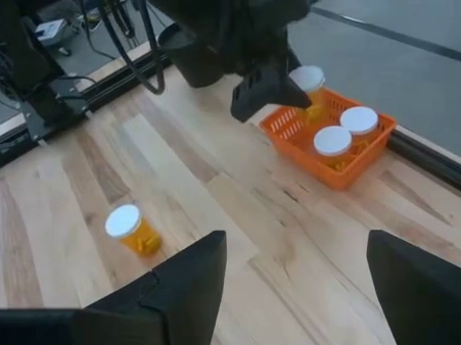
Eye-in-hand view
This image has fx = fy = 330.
Distance from the fingertips to the white cap seen at (359,118): thirty-four centimetres.
To be level with the orange basket seen at (288,120), the gripper must still advance forty centimetres.
The separation between the fingertips and the bottle seen at (129,229) measures thirty-three centimetres.
